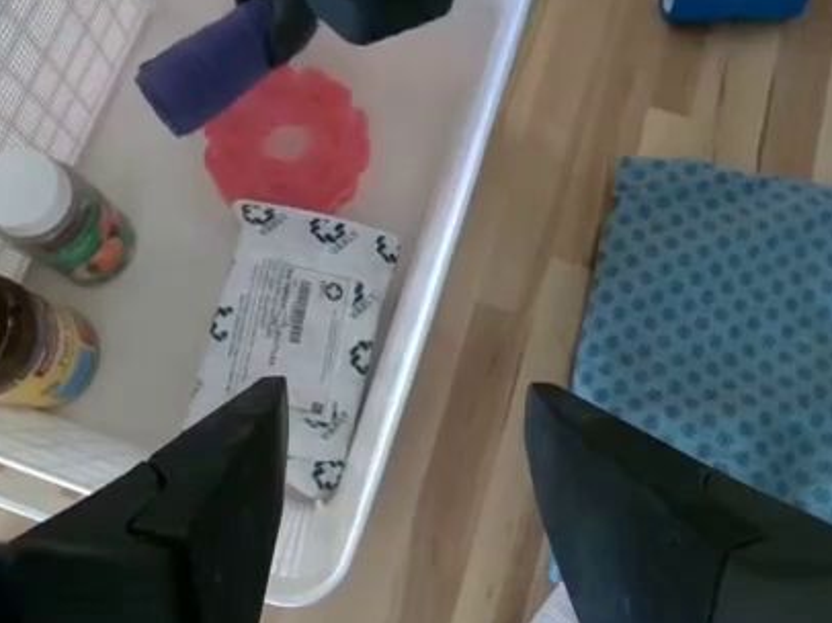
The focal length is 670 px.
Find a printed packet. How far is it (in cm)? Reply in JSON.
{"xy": [298, 343], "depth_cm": 42.8}
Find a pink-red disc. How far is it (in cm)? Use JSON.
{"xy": [292, 132], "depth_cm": 50.0}
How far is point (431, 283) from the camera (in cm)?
26.7
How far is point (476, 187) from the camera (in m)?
0.505
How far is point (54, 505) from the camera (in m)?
0.259
